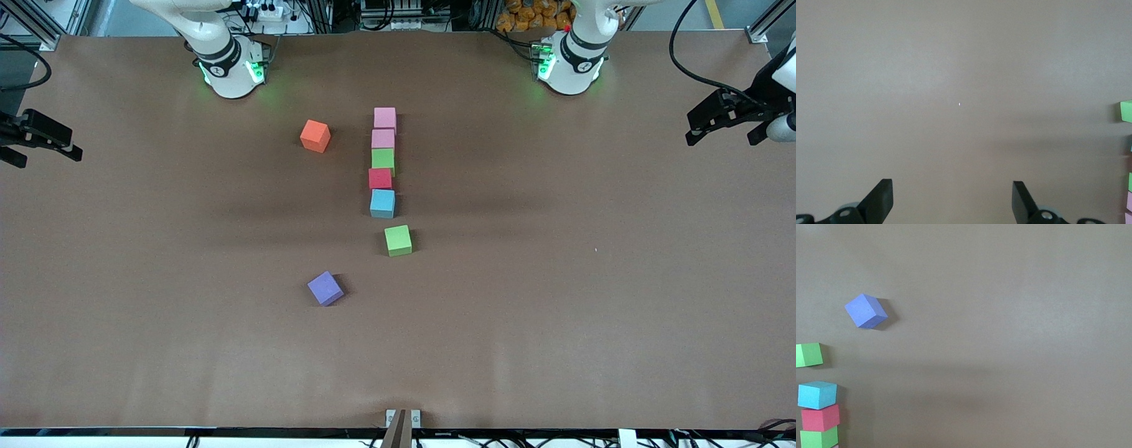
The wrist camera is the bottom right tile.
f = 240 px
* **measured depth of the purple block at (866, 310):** 57.0 centimeters
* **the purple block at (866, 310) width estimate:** 8.1 centimeters
